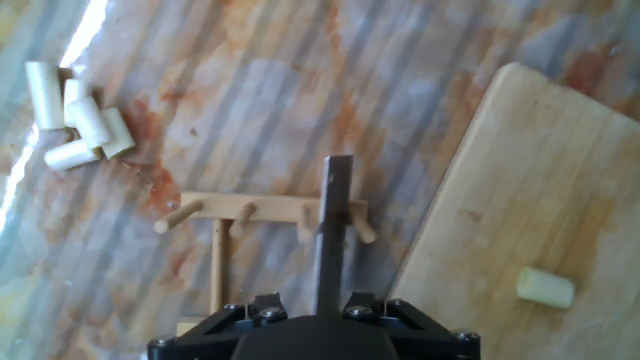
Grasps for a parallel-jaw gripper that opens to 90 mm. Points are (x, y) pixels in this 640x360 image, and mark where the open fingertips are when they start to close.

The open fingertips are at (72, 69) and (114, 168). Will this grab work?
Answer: Yes

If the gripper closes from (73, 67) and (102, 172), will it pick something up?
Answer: Yes

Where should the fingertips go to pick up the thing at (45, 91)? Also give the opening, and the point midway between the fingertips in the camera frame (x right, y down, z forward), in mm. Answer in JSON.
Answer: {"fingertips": [[67, 70], [105, 171]], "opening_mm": 86, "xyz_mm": [-192, -44, 369]}

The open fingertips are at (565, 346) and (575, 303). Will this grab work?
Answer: No

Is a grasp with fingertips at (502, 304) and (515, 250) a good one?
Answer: No

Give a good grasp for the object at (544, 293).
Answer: [[535, 311], [549, 258]]

